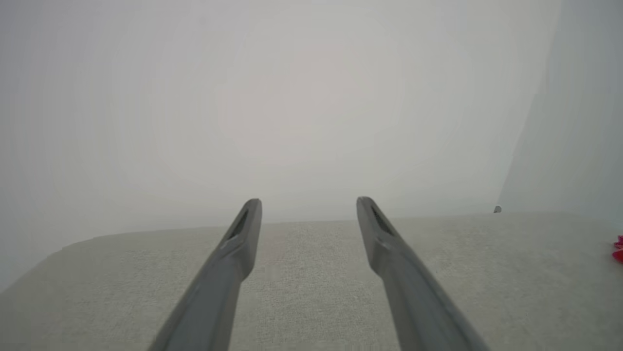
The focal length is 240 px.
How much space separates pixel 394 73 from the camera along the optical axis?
1.663 ft

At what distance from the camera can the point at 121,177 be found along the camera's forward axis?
0.474m

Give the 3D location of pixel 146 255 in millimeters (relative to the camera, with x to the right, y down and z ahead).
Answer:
(-244, 133, 348)

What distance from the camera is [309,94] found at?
48.9 centimetres

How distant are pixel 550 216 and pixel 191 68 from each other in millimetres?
779

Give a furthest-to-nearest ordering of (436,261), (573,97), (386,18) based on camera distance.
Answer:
(573,97)
(386,18)
(436,261)

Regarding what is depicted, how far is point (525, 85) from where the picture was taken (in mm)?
580

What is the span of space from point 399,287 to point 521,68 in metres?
0.747

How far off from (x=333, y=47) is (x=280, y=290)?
0.429 metres

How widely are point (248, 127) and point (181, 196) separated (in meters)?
0.209

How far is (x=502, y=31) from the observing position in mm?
510

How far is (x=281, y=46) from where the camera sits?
0.449 m

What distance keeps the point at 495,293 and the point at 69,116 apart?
721mm

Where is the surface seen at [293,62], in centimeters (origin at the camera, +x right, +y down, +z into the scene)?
(-3.2, -20.2, 46.2)

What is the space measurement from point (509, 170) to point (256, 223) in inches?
32.64

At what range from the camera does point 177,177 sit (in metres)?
0.495

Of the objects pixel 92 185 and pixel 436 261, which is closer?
pixel 436 261

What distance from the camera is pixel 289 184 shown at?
0.548 m

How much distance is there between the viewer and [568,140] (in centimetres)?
65.0

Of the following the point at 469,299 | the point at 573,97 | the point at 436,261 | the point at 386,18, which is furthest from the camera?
the point at 573,97

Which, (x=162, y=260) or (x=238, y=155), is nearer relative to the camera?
(x=162, y=260)

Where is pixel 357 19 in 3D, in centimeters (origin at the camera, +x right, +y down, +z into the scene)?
(9.0, -27.7, 44.7)

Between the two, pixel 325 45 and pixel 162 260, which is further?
pixel 325 45
